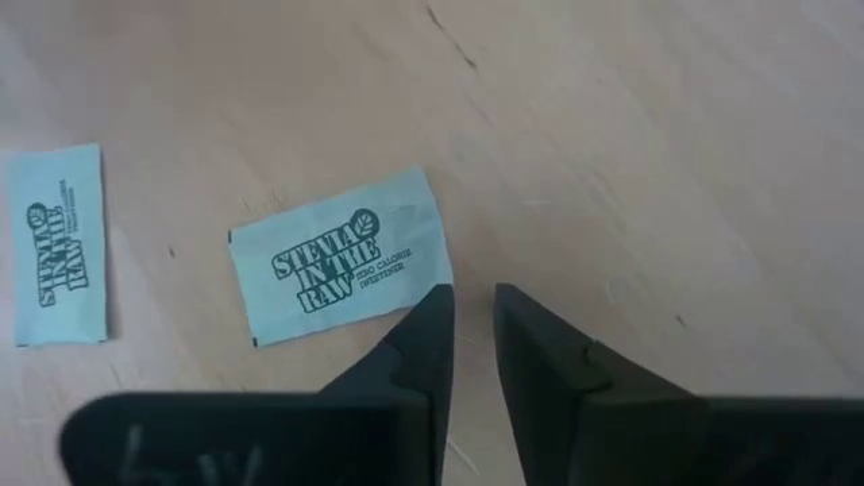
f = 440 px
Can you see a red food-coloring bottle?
no
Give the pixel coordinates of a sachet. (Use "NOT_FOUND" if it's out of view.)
(435, 263)
